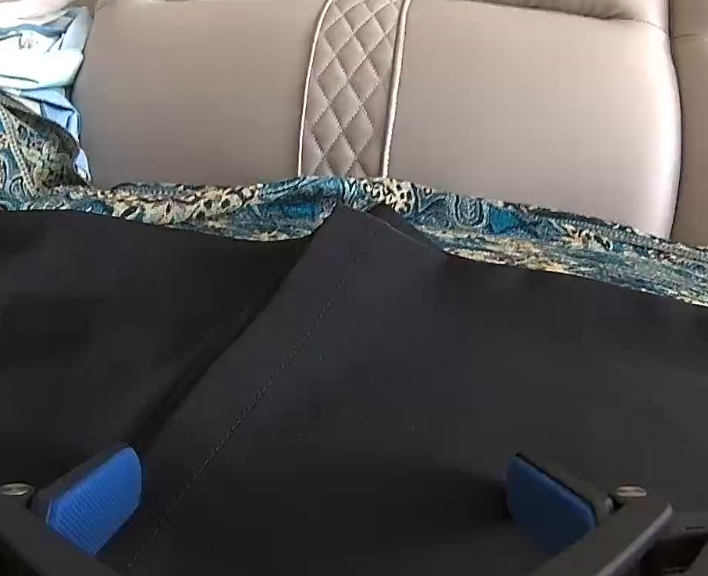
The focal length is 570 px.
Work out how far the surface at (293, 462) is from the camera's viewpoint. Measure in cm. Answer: It's about 16.3 cm away.
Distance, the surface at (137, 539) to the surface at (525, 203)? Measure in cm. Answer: About 46.6 cm.
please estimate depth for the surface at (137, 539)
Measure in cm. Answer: About 13.3 cm from the camera.
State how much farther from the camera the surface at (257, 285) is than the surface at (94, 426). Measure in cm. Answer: The surface at (257, 285) is 7.6 cm farther back.
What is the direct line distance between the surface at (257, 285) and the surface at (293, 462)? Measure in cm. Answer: ~9.8 cm
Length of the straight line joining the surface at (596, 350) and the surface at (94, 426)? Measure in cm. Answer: It comes to 18.6 cm.
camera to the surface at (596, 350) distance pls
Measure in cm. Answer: Roughly 21.7 cm from the viewpoint.
